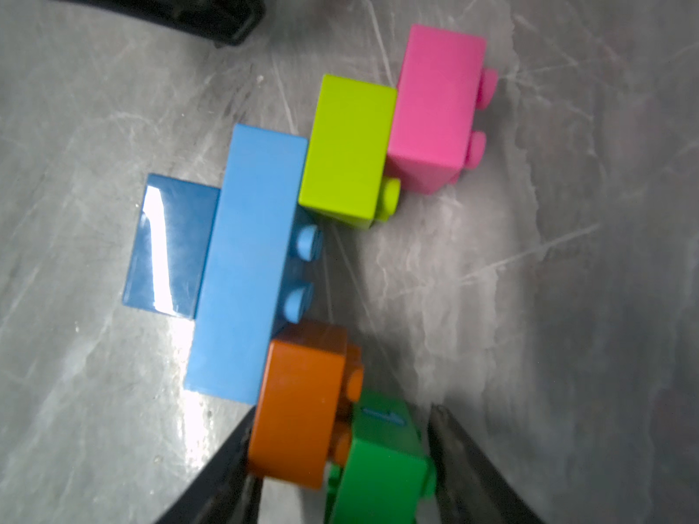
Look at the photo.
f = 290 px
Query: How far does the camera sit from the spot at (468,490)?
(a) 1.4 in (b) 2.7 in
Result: b
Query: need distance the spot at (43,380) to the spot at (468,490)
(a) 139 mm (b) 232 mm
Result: a
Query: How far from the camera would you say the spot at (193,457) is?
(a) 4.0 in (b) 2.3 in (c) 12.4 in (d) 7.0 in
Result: a
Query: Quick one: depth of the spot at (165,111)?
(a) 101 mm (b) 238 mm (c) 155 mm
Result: a
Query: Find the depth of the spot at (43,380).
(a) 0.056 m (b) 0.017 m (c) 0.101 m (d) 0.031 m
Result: c
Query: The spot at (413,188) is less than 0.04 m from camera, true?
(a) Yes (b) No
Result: b
